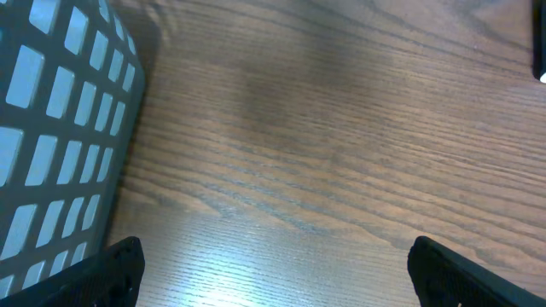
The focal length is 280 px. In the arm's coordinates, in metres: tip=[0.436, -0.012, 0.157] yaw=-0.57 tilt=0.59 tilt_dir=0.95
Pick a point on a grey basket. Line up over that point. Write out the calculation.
Grey basket: pixel (72, 73)
Going straight down, the gripper lands at: (267, 213)
Gap right in the picture ~ -0.108 m
Gap up in the picture ~ 0.082 m
Picture right, in the arm's axes = (cos(yaw), sin(yaw)) = (cos(-0.57), sin(-0.57)) = (0.842, -0.540)
Picture up, in the arm's axes = (-sin(yaw), cos(yaw)) = (0.540, 0.842)
Move = gap right * picture right + gap up * picture up = -0.108 * (0.842, -0.540) + 0.082 * (0.540, 0.842) = (-0.047, 0.127) m
Goal = tip + move = (0.436, -0.012) + (-0.047, 0.127) = (0.389, 0.115) m
Length of the move = sqrt((-0.047)**2 + 0.127**2) = 0.135 m
Lined up to begin with (within 0.02 m)? 0.135 >= 0.02, so no
